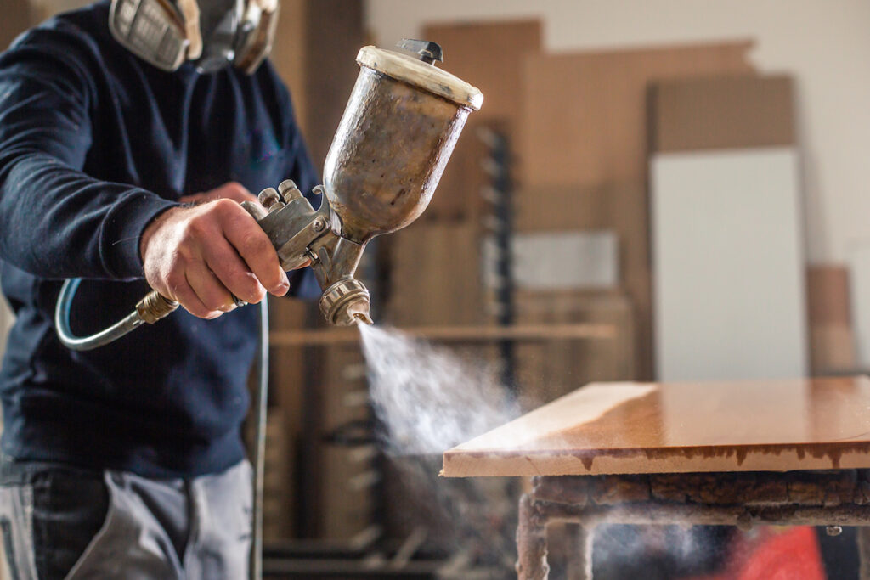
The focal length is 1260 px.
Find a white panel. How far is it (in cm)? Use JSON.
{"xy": [728, 264], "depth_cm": 338.8}
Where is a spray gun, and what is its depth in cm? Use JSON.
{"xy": [352, 188], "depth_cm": 91.4}
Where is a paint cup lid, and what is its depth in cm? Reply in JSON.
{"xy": [420, 76], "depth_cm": 87.9}
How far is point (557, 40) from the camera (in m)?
3.86
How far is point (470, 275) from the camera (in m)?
3.65
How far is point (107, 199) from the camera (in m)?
0.93
